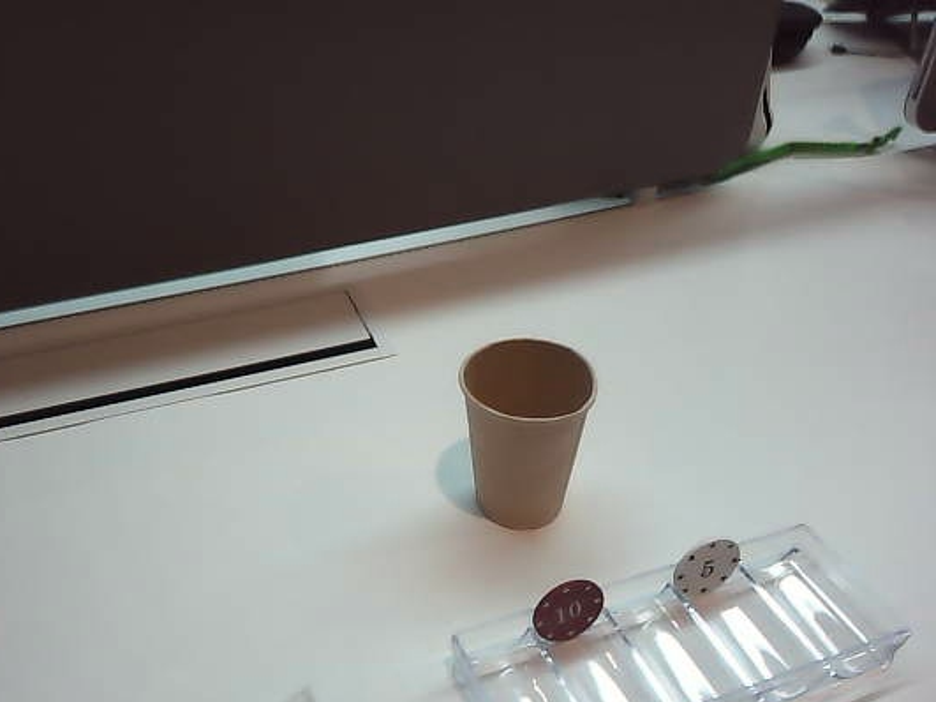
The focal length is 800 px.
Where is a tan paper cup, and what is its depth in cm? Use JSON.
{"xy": [526, 387], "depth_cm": 47.5}
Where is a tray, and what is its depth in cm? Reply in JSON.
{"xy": [667, 671], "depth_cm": 39.4}
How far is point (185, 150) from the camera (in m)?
0.605
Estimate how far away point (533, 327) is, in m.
0.631
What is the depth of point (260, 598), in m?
0.440
